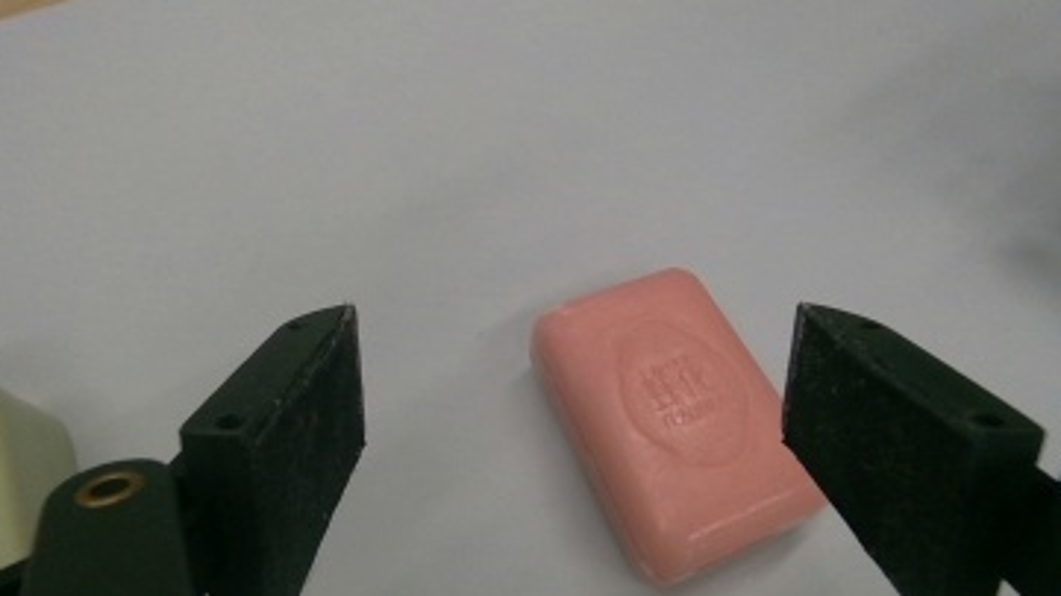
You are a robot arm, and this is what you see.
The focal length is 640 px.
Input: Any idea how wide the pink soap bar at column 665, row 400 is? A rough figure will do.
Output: 2 inches
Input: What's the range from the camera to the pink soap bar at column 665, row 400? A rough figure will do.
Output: 6 inches
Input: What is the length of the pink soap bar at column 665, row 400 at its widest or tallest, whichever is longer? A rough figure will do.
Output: 3 inches
